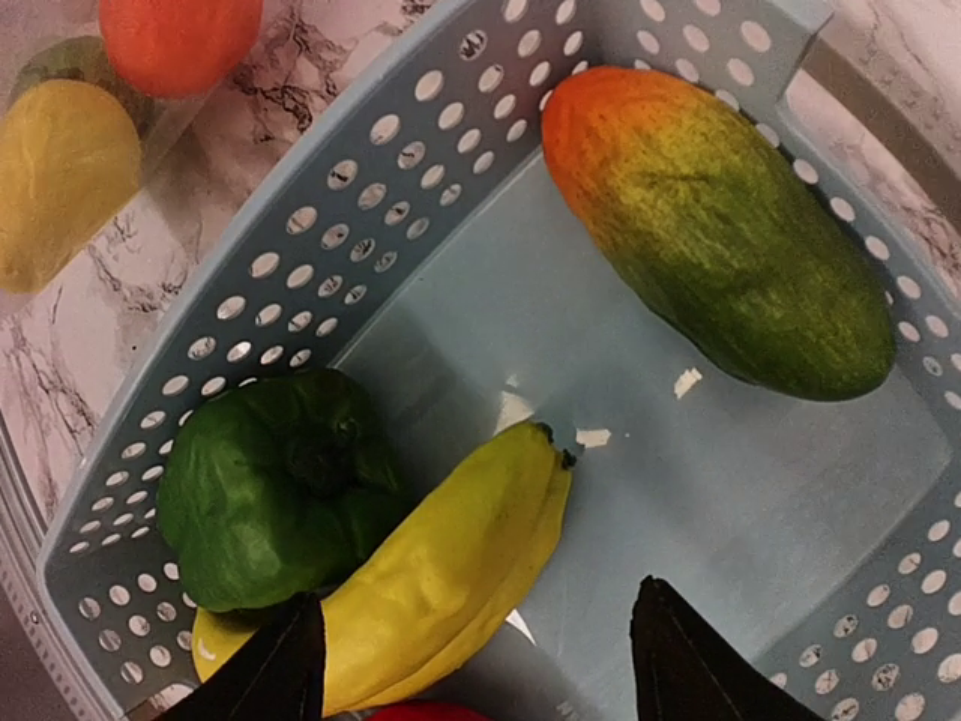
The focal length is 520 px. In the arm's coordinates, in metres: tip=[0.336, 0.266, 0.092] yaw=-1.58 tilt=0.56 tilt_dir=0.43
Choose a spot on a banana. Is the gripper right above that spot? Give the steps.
Banana: at (436, 579)
Going straight down, the gripper lands at: (500, 573)
Error right in the image ≈ -0.015 m
Error up in the image ≈ -0.001 m
Image right, in the arm's axes = (cos(yaw), sin(yaw)) = (cos(-1.58), sin(-1.58)) = (-0.009, -1.000)
Image up, in the arm's axes = (-sin(yaw), cos(yaw)) = (1.000, -0.009)
Move = error right × image right + error up × image up = -0.015 × (-0.009, -1.000) + (-0.001) × (1.000, -0.009) = (-0.001, 0.015) m
New position = tip + move = (0.336, 0.266) + (-0.001, 0.015) = (0.335, 0.281) m
Distance to move = √((-0.001)² + 0.015²) = 0.015 m
Lined up (within 0.02 m)? 0.015 < 0.02, so yes
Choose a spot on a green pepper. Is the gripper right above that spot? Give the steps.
Green pepper: at (269, 488)
Going straight down, the gripper lands at: (500, 573)
Error right in the image ≈ -0.060 m
Error up in the image ≈ 0.019 m
Image right, in the arm's axes = (cos(yaw), sin(yaw)) = (cos(-1.58), sin(-1.58)) = (-0.009, -1.000)
Image up, in the arm's axes = (-sin(yaw), cos(yaw)) = (1.000, -0.009)
Move = error right × image right + error up × image up = -0.060 × (-0.009, -1.000) + 0.019 × (1.000, -0.009) = (0.020, 0.060) m
New position = tip + move = (0.336, 0.266) + (0.020, 0.060) = (0.356, 0.326) m
Distance to move = √(0.020² + 0.060²) = 0.063 m
Lined up (within 0.02 m)? 0.063 ≥ 0.02, so no
